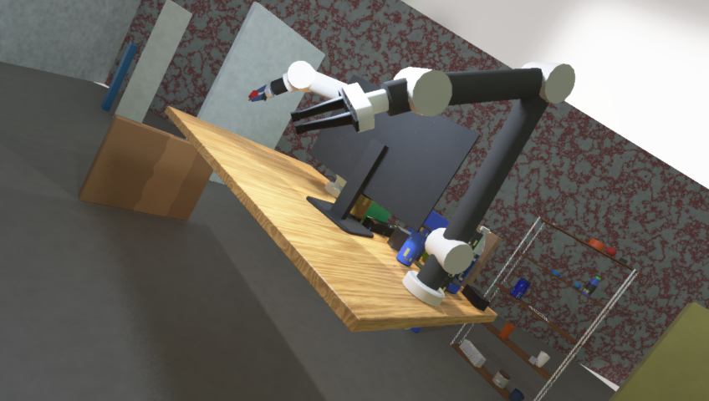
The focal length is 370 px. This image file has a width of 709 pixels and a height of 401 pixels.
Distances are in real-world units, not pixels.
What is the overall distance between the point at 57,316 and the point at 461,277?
135.8cm

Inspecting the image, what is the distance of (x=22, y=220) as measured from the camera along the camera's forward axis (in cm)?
156.3

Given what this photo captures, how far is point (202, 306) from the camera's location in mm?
1688

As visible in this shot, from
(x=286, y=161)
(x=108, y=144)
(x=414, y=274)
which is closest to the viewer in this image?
(x=414, y=274)

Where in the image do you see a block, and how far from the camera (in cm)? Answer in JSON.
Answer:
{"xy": [475, 297], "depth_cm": 113.5}

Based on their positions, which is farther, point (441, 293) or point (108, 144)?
point (108, 144)

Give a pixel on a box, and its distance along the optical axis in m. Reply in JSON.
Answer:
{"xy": [379, 226], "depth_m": 1.305}

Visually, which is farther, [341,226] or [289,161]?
[289,161]

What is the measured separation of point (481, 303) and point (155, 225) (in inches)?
71.25

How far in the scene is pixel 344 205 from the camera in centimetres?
117.8

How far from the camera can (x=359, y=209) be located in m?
1.30

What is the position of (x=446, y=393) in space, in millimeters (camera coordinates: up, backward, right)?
(-1129, -2153, 534)

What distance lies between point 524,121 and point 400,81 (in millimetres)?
330

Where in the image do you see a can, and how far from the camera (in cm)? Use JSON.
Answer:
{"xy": [413, 246], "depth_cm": 110.8}

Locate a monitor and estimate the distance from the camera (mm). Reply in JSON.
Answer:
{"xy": [391, 164], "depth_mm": 1139}

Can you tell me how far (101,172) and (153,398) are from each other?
1.27 metres

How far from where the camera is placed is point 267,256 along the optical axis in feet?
8.30

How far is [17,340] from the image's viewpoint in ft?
3.59

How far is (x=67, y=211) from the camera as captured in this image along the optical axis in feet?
5.83

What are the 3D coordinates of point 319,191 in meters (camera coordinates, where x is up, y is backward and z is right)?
(0.034, -1.441, -0.135)

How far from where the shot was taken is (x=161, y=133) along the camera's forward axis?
2.00 metres
